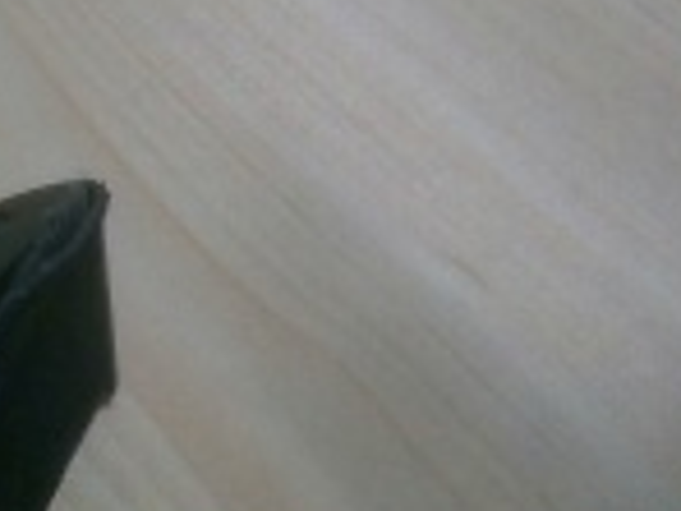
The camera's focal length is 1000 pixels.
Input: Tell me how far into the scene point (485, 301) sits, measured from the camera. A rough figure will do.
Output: 13 centimetres
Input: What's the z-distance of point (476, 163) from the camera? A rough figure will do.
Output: 14 centimetres
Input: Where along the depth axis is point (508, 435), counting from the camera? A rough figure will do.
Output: 13 centimetres
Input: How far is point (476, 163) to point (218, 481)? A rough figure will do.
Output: 5 centimetres
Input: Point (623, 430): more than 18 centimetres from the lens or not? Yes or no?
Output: no
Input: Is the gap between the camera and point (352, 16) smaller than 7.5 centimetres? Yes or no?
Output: no
